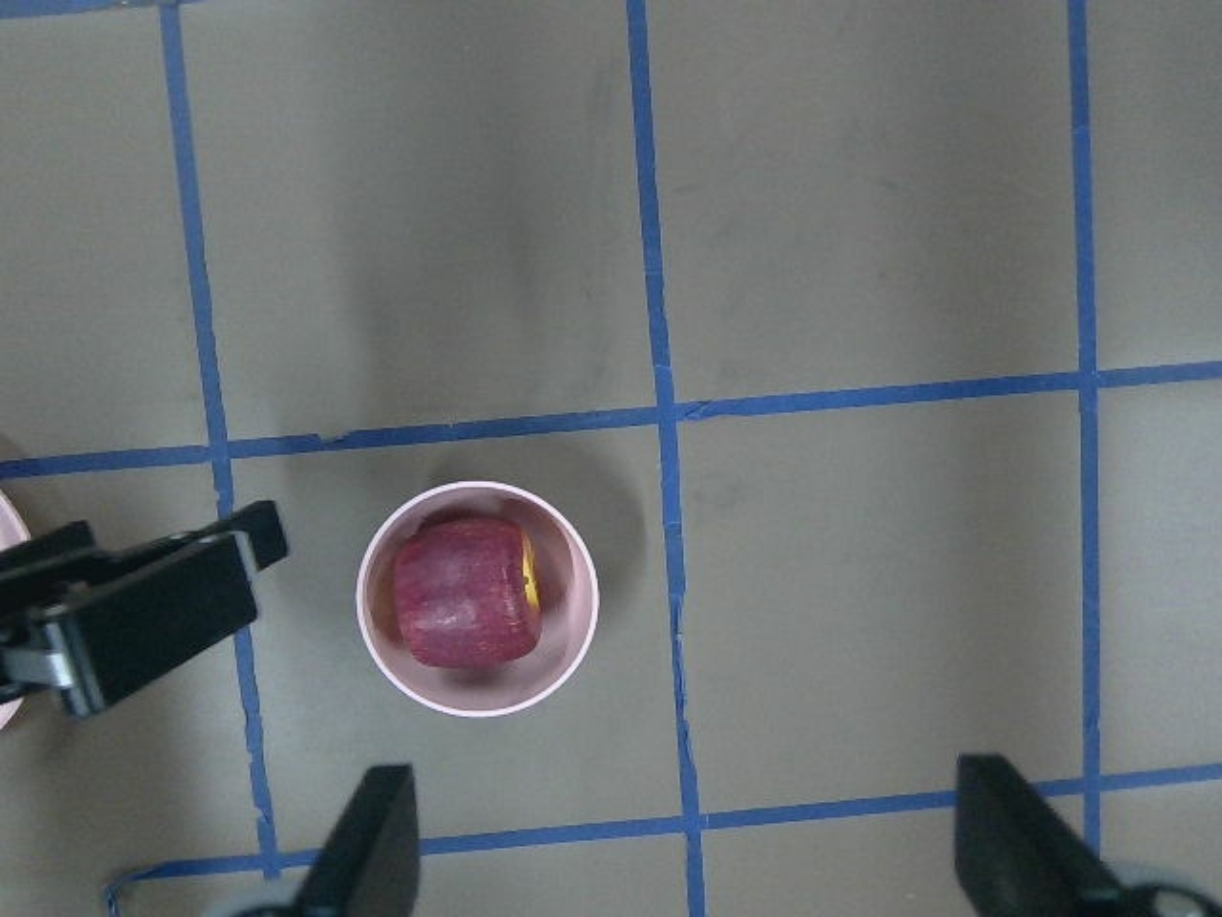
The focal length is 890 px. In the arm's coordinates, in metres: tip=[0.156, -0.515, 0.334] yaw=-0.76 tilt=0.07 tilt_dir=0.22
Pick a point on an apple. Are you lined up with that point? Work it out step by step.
Apple: pixel (461, 595)
Where the gripper would land: (618, 538)
Gap right in the picture ≈ -0.078 m
Gap up in the picture ≈ -0.015 m
Picture right, in the arm's axes = (cos(yaw), sin(yaw)) = (cos(-0.76), sin(-0.76)) = (0.725, -0.689)
Picture up, in the arm's axes = (-sin(yaw), cos(yaw)) = (0.689, 0.725)
Move = gap right × picture right + gap up × picture up = -0.078 × (0.725, -0.689) + (-0.015) × (0.689, 0.725) = (-0.067, 0.043) m
New position = tip + move = (0.156, -0.515) + (-0.067, 0.043) = (0.089, -0.472) m
Distance to move = √((-0.067)² + 0.043²) = 0.080 m
Lined up (within 0.02 m)? 0.080 ≥ 0.02, so no
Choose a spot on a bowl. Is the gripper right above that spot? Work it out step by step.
Bowl: pixel (575, 640)
Where the gripper would land: (618, 538)
Gap right in the picture ≈ -0.025 m
Gap up in the picture ≈ -0.049 m
Picture right, in the arm's axes = (cos(yaw), sin(yaw)) = (cos(-0.76), sin(-0.76)) = (0.725, -0.689)
Picture up, in the arm's axes = (-sin(yaw), cos(yaw)) = (0.689, 0.725)
Move = gap right × picture right + gap up × picture up = -0.025 × (0.725, -0.689) + (-0.049) × (0.689, 0.725) = (-0.052, -0.018) m
New position = tip + move = (0.156, -0.515) + (-0.052, -0.018) = (0.104, -0.533) m
Distance to move = √((-0.052)² + (-0.018)²) = 0.055 m
Lined up (within 0.02 m)? 0.055 ≥ 0.02, so no
